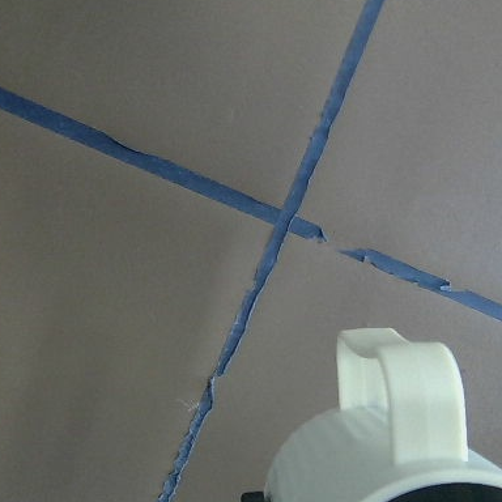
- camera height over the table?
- approx. 346 mm
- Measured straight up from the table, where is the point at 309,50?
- approx. 0 mm
